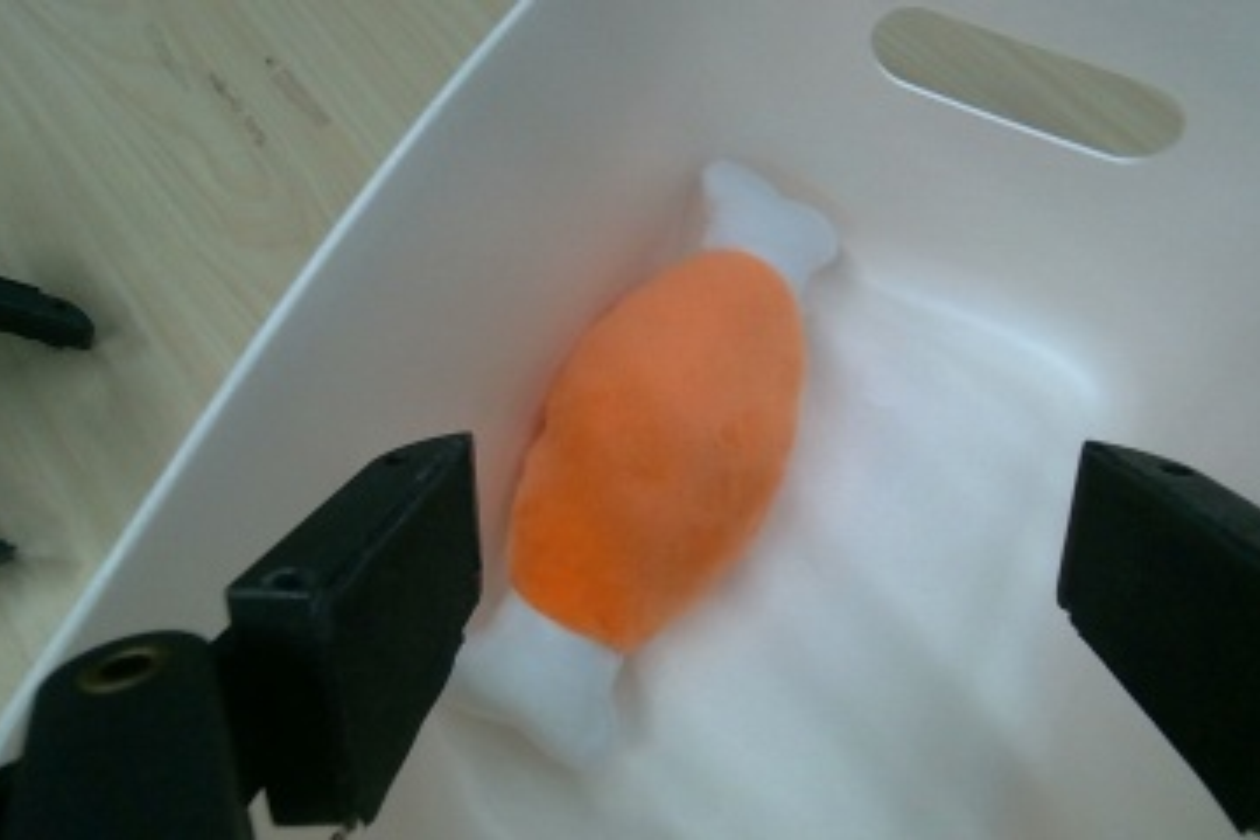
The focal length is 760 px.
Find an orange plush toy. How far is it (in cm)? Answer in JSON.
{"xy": [652, 474], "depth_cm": 20.6}
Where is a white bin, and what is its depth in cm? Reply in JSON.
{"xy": [1174, 306], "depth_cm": 23.5}
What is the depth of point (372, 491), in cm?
7.9
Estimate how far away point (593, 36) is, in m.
0.178
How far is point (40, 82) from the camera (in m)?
0.343
